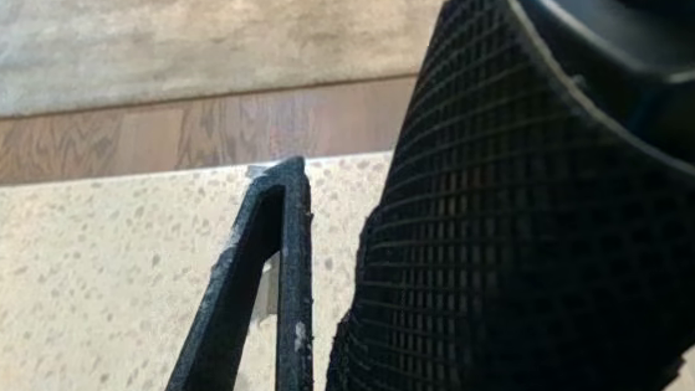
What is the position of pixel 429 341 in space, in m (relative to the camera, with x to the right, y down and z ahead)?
(0.006, 0.012, 0.063)

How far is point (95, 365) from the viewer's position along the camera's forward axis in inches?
10.29

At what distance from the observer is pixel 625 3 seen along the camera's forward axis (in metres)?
0.05

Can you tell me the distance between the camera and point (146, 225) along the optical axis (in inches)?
11.87

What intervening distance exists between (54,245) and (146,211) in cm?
3.7

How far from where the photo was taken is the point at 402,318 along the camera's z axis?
6.7cm

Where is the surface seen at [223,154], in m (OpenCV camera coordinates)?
(-0.244, -0.080, 1.566)

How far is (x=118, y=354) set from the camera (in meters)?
0.26

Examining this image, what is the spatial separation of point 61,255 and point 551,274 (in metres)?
0.27

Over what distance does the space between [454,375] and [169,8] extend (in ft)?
6.84

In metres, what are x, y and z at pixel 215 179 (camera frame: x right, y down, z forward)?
(-0.053, -0.006, 0.321)

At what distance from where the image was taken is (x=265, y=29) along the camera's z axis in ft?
6.30

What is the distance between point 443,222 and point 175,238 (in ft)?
0.81

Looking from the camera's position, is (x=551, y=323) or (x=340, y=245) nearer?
(x=551, y=323)

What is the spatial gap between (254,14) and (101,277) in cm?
176.3

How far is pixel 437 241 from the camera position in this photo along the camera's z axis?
0.202ft

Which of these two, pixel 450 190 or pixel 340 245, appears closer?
pixel 450 190

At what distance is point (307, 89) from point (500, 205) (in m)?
1.71

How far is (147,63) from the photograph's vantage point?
186.5cm

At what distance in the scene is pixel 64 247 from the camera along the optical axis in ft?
0.97
